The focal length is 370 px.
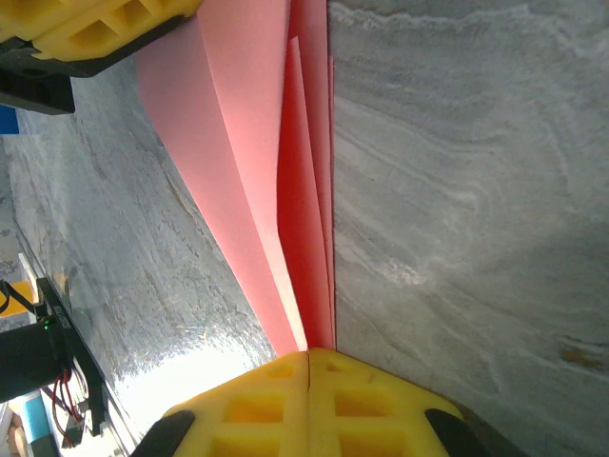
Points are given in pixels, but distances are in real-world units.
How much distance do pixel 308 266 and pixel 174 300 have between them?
9.1 cm

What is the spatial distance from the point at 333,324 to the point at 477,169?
1.91 inches

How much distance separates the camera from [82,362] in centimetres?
31.4

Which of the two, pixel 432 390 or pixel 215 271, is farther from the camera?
pixel 215 271

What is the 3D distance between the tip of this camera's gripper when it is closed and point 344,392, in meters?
0.02

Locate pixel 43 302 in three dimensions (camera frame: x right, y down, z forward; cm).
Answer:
(-29.5, 8.2, 41.3)

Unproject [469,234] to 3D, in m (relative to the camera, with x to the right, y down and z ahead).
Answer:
(0.027, 0.001, 0.062)

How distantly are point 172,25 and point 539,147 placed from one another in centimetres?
10.2

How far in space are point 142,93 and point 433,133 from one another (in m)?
0.12

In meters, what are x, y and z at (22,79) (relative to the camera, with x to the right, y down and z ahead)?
(-0.085, -0.045, 0.110)

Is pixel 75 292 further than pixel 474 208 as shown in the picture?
Yes

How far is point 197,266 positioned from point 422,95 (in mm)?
102

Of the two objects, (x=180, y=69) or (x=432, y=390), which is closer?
(x=432, y=390)

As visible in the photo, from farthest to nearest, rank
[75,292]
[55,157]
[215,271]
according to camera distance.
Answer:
[75,292]
[55,157]
[215,271]

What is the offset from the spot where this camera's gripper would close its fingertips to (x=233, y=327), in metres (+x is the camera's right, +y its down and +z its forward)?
(-0.025, -0.002, 0.032)

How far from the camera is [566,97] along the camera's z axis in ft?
0.16

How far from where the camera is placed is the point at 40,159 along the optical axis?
329mm

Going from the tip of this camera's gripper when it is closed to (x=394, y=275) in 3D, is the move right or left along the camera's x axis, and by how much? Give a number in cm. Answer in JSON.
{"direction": "right", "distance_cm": 1.7}

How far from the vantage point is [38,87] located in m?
0.12

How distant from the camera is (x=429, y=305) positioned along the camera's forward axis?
7.0 centimetres

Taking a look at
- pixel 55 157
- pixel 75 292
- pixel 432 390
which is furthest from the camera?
pixel 75 292

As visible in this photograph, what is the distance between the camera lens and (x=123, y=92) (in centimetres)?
16.2

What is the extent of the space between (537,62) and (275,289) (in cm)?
7.7

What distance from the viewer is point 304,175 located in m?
0.09

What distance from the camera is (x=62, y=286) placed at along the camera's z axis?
0.36 m

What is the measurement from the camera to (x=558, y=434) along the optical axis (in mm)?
57

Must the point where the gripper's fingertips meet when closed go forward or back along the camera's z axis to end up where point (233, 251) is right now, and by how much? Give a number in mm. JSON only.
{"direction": "forward", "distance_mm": 23}
